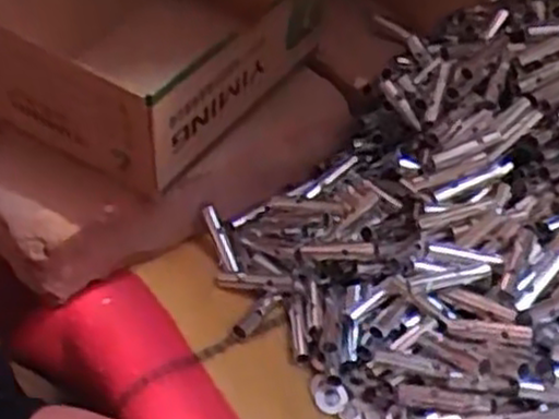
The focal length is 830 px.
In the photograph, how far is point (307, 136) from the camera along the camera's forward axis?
1.771 ft

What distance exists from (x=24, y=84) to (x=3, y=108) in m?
0.042

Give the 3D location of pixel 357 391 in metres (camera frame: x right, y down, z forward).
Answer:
(0.041, 0.095, 0.439)

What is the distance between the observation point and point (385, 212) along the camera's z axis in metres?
0.503

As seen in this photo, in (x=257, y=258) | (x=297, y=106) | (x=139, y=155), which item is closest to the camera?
(x=139, y=155)

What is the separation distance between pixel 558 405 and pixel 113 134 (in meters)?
0.261

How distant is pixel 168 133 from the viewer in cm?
43.8

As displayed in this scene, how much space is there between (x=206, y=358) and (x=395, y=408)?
4.03 inches

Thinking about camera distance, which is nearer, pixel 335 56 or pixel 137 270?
pixel 137 270

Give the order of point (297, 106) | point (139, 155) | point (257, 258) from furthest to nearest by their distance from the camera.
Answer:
point (297, 106) → point (257, 258) → point (139, 155)

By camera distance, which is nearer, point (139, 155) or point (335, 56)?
point (139, 155)

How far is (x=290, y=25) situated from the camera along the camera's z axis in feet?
1.662

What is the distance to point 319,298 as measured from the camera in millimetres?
468

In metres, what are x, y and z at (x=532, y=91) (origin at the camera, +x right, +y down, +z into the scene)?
(0.151, -0.071, 0.497)

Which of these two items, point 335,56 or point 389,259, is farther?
point 335,56

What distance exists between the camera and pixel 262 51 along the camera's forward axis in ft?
1.613

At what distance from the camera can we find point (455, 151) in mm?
487

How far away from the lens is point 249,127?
50.6 centimetres

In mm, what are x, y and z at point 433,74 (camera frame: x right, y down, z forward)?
(97, -85, 522)

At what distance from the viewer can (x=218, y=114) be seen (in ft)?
1.561

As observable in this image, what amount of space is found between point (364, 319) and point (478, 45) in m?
0.190

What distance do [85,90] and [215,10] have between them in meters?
0.160

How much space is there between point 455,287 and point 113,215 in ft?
0.620
